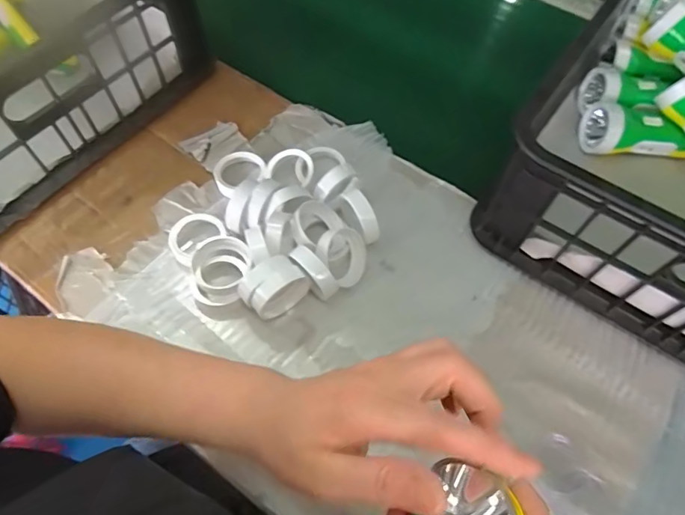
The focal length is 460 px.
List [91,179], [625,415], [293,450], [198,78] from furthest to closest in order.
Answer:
1. [198,78]
2. [91,179]
3. [625,415]
4. [293,450]

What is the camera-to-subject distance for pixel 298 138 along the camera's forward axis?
522mm

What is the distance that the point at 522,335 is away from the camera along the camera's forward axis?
0.41 meters

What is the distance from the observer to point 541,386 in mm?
388

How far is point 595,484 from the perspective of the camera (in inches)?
13.90

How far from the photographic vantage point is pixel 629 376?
39.2 centimetres

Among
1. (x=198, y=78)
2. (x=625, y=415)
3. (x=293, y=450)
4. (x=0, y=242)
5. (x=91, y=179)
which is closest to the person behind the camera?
(x=293, y=450)

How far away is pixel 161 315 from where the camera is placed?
0.41 m

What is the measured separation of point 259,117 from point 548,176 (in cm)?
33.1

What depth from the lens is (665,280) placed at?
35.5 centimetres

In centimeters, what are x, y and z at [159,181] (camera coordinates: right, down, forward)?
(-19.3, -8.0, 48.6)

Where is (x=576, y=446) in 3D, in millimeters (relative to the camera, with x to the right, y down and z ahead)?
(186, 150, 365)

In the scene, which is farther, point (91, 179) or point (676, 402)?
point (91, 179)

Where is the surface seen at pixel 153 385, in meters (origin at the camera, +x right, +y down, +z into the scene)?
(-0.115, 0.078, 0.280)

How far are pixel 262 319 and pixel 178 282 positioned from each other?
0.285 feet

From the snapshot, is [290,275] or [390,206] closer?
[290,275]

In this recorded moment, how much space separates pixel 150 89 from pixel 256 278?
0.943 feet

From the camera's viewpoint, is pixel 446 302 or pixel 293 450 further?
pixel 446 302

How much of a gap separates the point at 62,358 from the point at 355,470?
197 millimetres

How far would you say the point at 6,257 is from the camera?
1.444 ft

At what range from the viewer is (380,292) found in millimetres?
432

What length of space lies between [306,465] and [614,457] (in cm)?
27.1

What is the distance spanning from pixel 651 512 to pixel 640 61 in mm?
471
